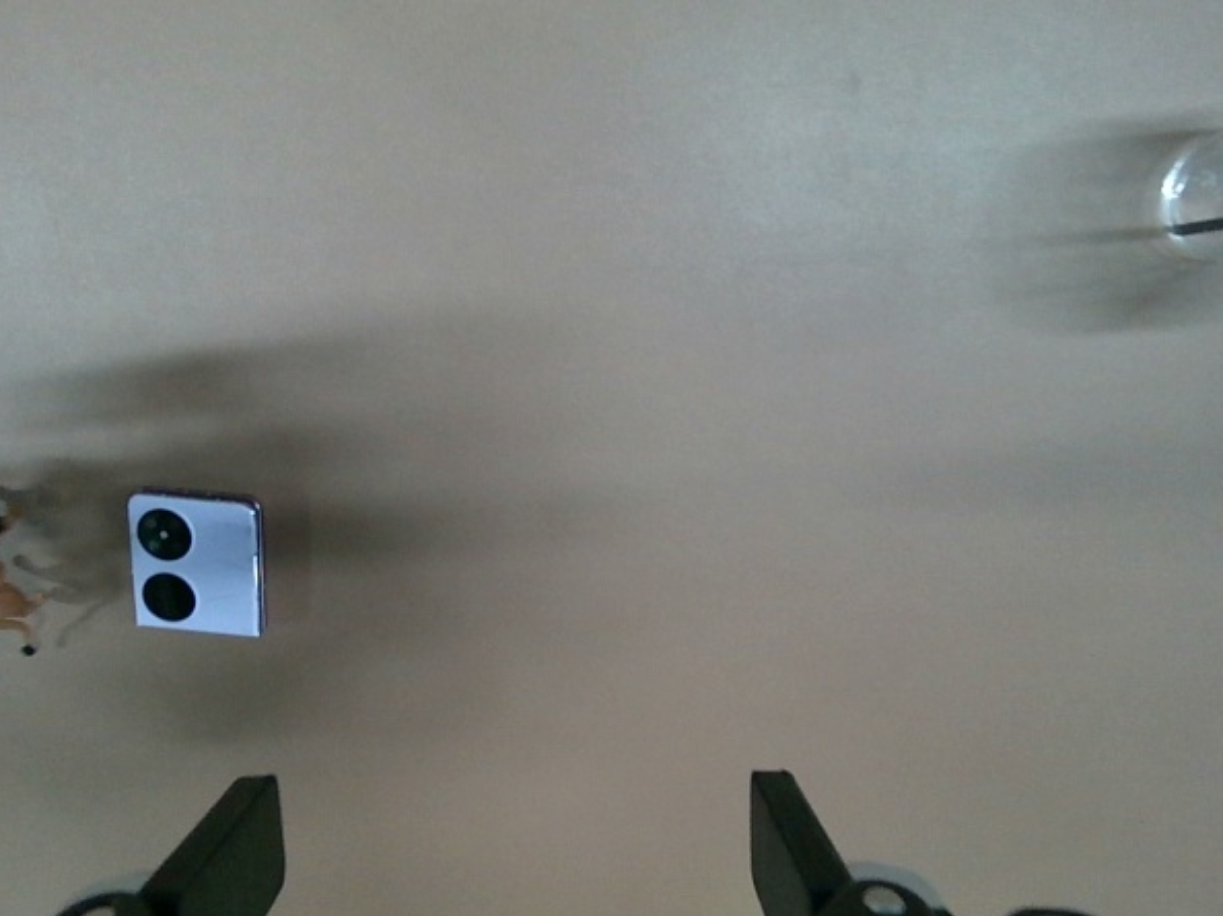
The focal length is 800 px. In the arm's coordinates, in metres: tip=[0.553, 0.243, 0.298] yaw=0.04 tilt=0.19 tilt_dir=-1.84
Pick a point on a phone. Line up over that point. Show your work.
Phone: at (196, 540)
Where the gripper would land: (575, 449)
Gap right in the image: about -0.217 m
Gap up in the image: about -0.050 m
Image right, in the arm's axes = (cos(yaw), sin(yaw)) = (cos(0.04), sin(0.04)) = (0.999, 0.040)
Image up, in the arm's axes = (-sin(yaw), cos(yaw)) = (-0.040, 0.999)
Move = gap right * image right + gap up * image up = -0.217 * (0.999, 0.040) + (-0.050) * (-0.040, 0.999) = (-0.215, -0.059) m
New position = tip + move = (0.553, 0.243) + (-0.215, -0.059) = (0.338, 0.184) m
Length of the move = sqrt((-0.215)^2 + (-0.059)^2) = 0.223 m
Lined up already (within 0.02 m)? 0.223 >= 0.02, so no
